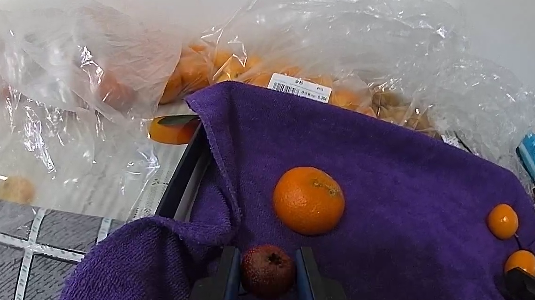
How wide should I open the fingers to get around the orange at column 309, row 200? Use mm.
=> About 41mm
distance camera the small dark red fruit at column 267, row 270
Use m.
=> About 0.106m
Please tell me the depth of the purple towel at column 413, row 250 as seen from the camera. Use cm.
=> About 17.4cm
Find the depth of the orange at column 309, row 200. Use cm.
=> About 15.2cm
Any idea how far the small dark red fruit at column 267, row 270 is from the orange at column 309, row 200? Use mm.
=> About 56mm
